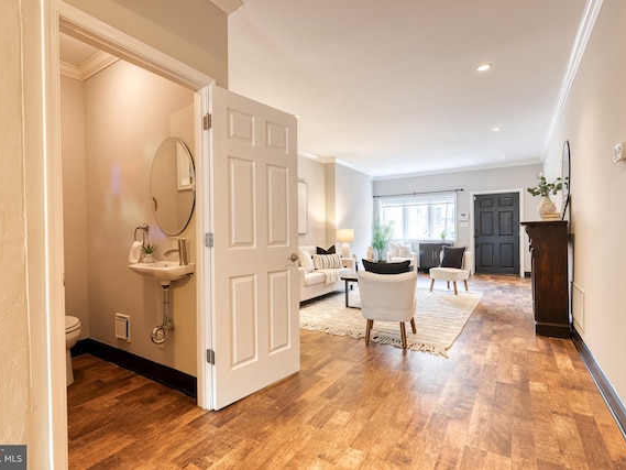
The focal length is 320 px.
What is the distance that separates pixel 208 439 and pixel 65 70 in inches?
132

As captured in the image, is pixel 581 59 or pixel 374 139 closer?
pixel 581 59

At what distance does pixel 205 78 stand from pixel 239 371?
6.32 feet

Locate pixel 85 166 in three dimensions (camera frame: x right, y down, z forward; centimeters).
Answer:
(-223, -67, 308)

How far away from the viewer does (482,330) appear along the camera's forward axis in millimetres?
3740

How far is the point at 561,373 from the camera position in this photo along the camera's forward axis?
2597 millimetres

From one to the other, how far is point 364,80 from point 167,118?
2119 millimetres

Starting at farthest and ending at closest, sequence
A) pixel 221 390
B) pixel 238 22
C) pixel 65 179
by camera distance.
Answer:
pixel 65 179, pixel 238 22, pixel 221 390

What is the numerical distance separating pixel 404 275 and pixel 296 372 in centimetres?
132

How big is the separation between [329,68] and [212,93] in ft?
5.32

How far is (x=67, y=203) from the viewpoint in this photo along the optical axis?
2.95 m

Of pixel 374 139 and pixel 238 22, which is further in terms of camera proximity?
pixel 374 139

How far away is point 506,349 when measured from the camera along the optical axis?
3.14 metres

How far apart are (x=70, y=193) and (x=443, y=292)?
226 inches

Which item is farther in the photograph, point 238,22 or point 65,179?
point 65,179

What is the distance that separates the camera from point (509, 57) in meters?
3.13

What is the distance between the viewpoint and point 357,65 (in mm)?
3167

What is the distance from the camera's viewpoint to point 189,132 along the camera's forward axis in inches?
91.5

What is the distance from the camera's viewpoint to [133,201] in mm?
2680

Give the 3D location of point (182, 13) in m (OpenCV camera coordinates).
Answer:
(-0.79, -1.34, 1.92)

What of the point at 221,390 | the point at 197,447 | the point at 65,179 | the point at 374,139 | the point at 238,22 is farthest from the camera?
the point at 374,139

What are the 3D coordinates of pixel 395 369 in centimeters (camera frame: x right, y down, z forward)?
(68, 111, 270)

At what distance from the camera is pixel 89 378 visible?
8.24ft
